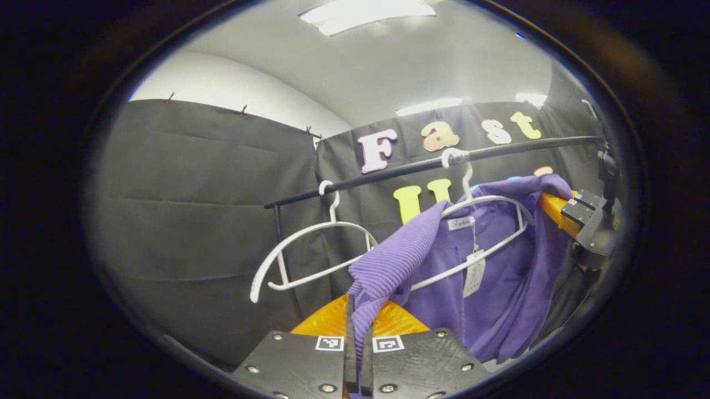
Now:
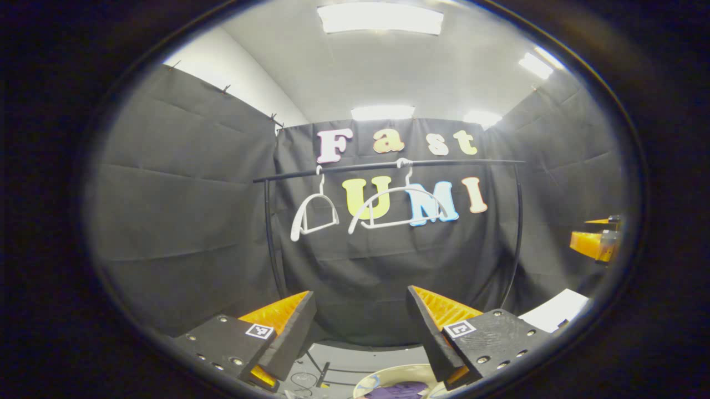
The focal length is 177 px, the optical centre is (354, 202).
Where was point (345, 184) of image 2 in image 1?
[396, 194]
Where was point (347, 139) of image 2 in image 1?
[391, 141]
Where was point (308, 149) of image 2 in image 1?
[351, 159]
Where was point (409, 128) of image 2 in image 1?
[460, 118]
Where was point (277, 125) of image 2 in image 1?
[315, 138]
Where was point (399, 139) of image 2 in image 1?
[451, 132]
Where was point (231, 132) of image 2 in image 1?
[262, 151]
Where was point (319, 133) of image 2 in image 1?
[360, 139]
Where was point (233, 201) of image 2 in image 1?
[270, 222]
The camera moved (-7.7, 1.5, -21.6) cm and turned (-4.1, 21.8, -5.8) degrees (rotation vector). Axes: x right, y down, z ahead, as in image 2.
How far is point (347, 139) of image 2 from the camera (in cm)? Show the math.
In image 1: (391, 141)
Lens distortion: too large to triangulate
Estimated depth ≈ 146.2 cm
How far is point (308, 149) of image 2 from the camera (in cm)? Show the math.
In image 1: (351, 159)
Lens distortion: too large to triangulate
Estimated depth ≈ 146.6 cm
